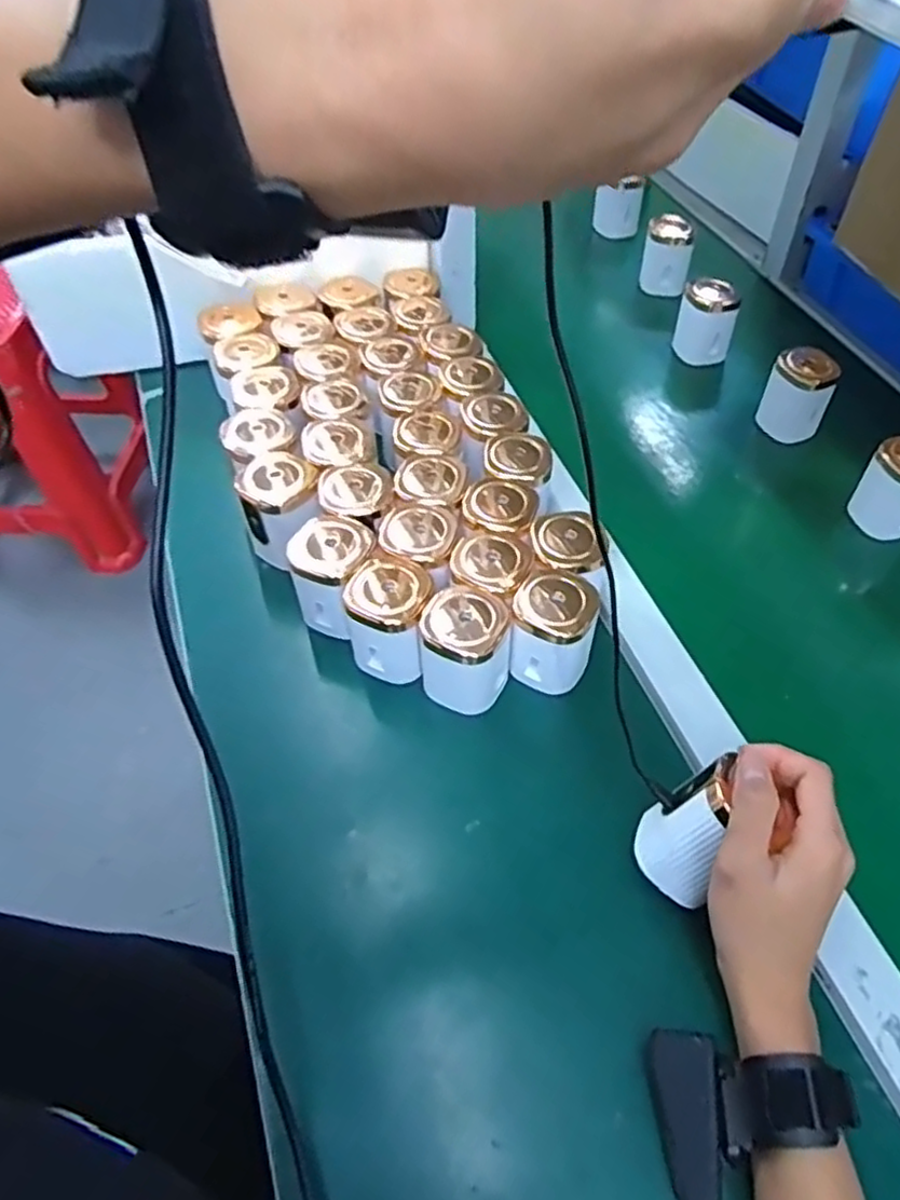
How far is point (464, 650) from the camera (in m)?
0.472
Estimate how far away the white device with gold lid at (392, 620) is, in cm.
50.5
